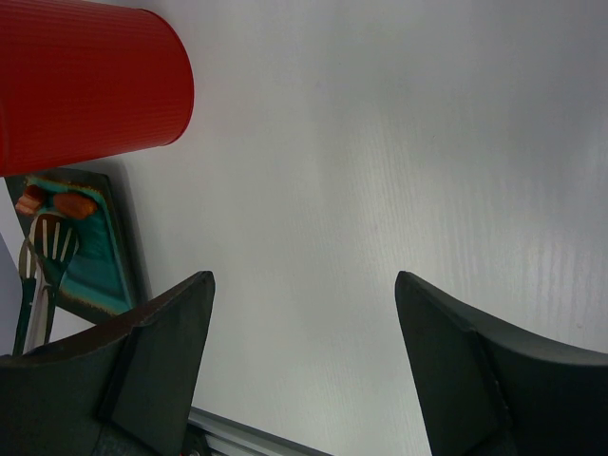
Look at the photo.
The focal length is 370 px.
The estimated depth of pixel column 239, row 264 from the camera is 0.329 metres.
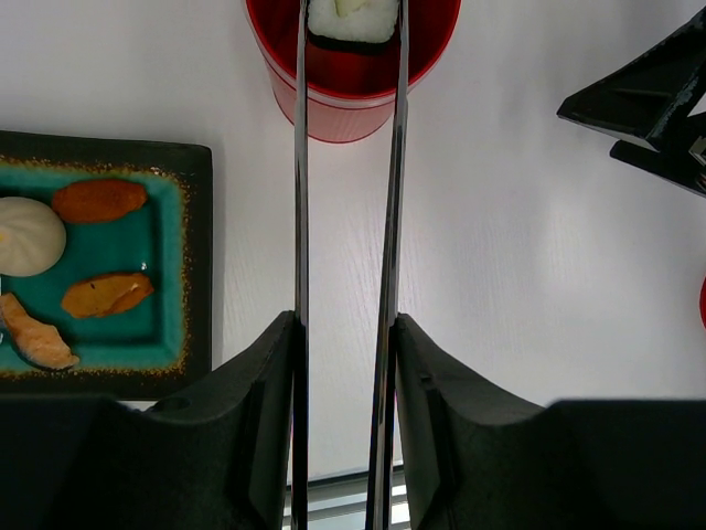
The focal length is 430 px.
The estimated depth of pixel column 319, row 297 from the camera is 0.371 metres.
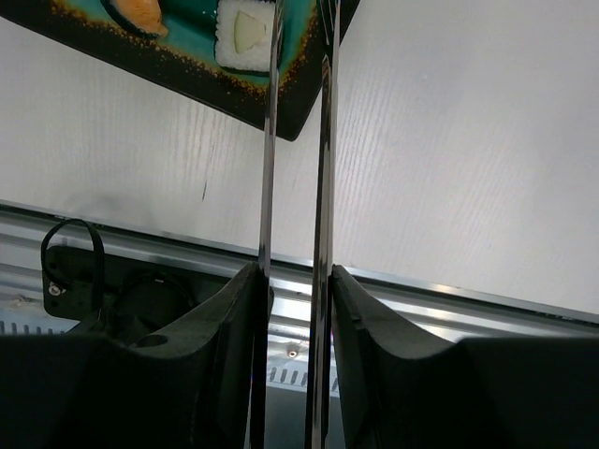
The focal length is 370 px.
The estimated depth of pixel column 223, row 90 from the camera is 0.248 metres.
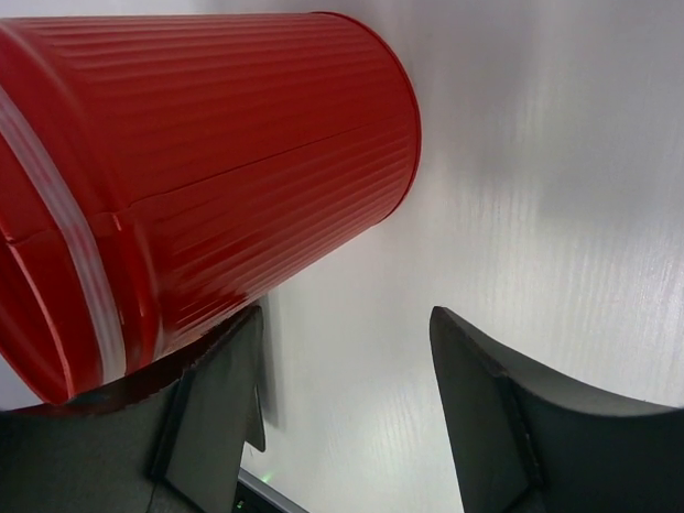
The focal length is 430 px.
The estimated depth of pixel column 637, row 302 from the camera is 0.159 metres.
